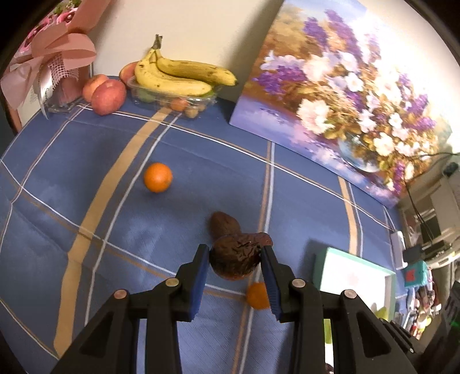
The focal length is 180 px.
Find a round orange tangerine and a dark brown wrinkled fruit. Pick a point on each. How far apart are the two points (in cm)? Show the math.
Round orange tangerine: pixel (157, 175), depth ≈ 20.4 cm
Dark brown wrinkled fruit: pixel (235, 253), depth ≈ 10.9 cm
Gap in the image plane ≈ 11.6 cm
Depth gap = 20.4 - 10.9 = 9.5 cm
Distance = √(gap in the image plane² + depth gap²) = √(11.6² + 9.5²) = 15.0 cm
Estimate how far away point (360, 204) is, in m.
0.366
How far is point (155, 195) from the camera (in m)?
0.221
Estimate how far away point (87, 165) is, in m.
0.202
